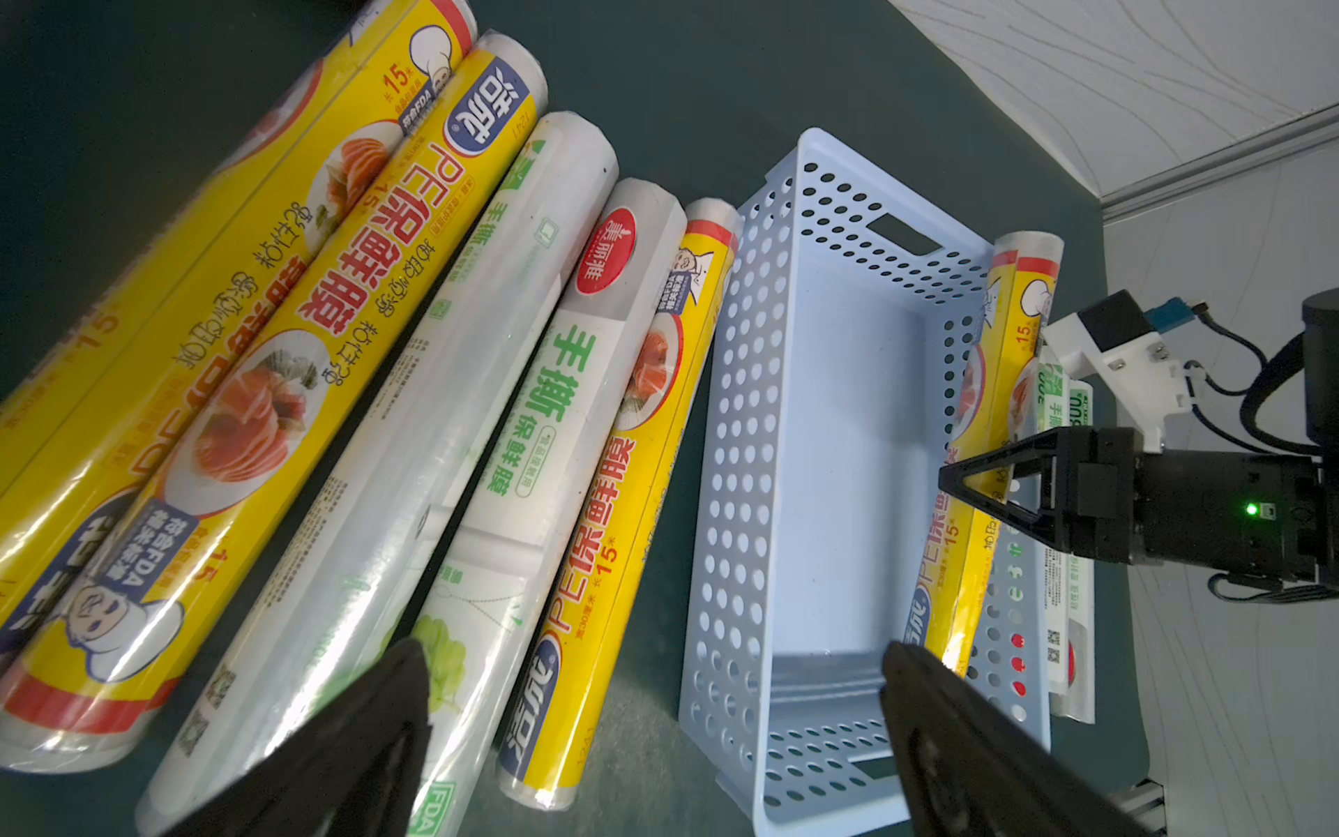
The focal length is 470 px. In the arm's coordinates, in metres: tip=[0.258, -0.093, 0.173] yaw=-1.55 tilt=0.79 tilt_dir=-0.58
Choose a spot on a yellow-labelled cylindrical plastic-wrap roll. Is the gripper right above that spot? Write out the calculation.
Yellow-labelled cylindrical plastic-wrap roll: pixel (104, 660)
Where the gripper would land: (520, 573)
Gap right in the picture ≈ -0.123 m
Gap up in the picture ≈ -0.015 m
Picture right, in the arm's axes = (cos(yaw), sin(yaw)) = (cos(-1.55), sin(-1.55)) = (0.021, -1.000)
Picture up, in the arm's axes = (-sin(yaw), cos(yaw)) = (1.000, 0.021)
Move = gap right × picture right + gap up × picture up = -0.123 × (0.021, -1.000) + (-0.015) × (1.000, 0.021) = (-0.018, 0.123) m
New position = tip + move = (0.258, -0.093) + (-0.018, 0.123) = (0.240, 0.030) m
Length of the move = √((-0.018)² + 0.123²) = 0.124 m
Lined up (within 0.02 m)? 0.124 ≥ 0.02, so no
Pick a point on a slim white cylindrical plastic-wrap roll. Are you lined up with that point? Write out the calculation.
Slim white cylindrical plastic-wrap roll: pixel (314, 635)
Where the gripper would land: (520, 573)
Gap right in the picture ≈ -0.070 m
Gap up in the picture ≈ -0.014 m
Picture right, in the arm's axes = (cos(yaw), sin(yaw)) = (cos(-1.55), sin(-1.55)) = (0.021, -1.000)
Picture up, in the arm's axes = (-sin(yaw), cos(yaw)) = (1.000, 0.021)
Move = gap right × picture right + gap up × picture up = -0.070 × (0.021, -1.000) + (-0.014) × (1.000, 0.021) = (-0.015, 0.070) m
New position = tip + move = (0.258, -0.093) + (-0.015, 0.070) = (0.243, -0.023) m
Length of the move = √((-0.015)² + 0.070²) = 0.072 m
Lined up (within 0.02 m)? 0.072 ≥ 0.02, so no
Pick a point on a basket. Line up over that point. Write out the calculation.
Basket: pixel (848, 326)
Where the gripper would land: (520, 573)
Gap right in the picture ≈ 0.265 m
Gap up in the picture ≈ 0.156 m
Picture right, in the arm's axes = (cos(yaw), sin(yaw)) = (cos(-1.55), sin(-1.55)) = (0.021, -1.000)
Picture up, in the arm's axes = (-sin(yaw), cos(yaw)) = (1.000, 0.021)
Move = gap right × picture right + gap up × picture up = 0.265 × (0.021, -1.000) + 0.156 × (1.000, 0.021) = (0.162, -0.262) m
New position = tip + move = (0.258, -0.093) + (0.162, -0.262) = (0.420, -0.355) m
Length of the move = √(0.162² + (-0.262)²) = 0.308 m
Lined up before the move (within 0.02 m)? 0.308 ≥ 0.02, so no
